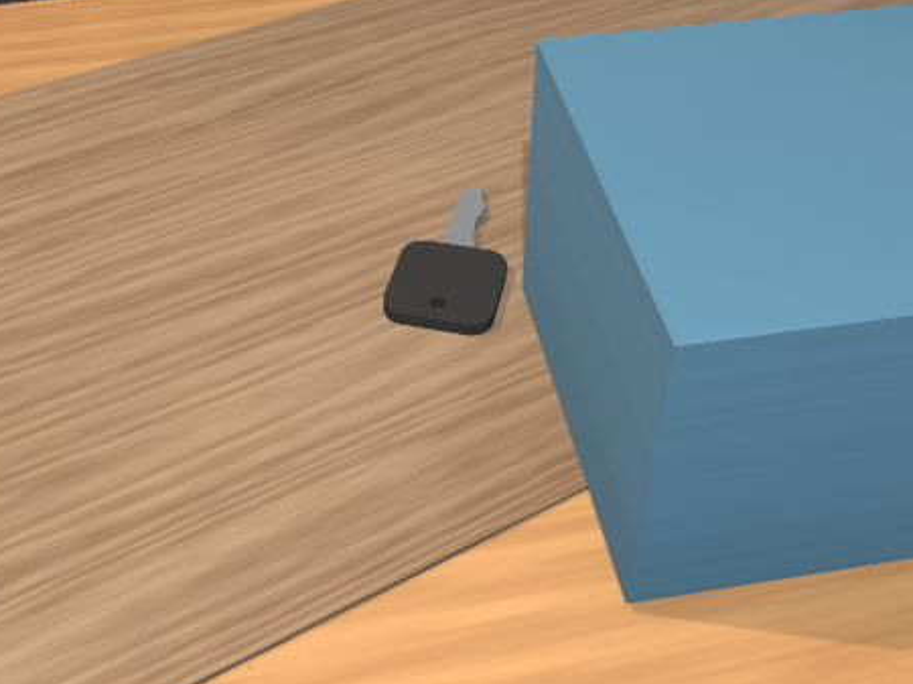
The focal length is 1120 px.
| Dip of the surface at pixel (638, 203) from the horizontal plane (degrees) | 0 |
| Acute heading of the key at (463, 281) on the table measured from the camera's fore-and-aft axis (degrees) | 13 |
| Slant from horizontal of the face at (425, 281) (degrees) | 0 |
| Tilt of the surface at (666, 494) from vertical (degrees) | 0 |
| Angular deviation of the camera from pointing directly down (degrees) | 44 |
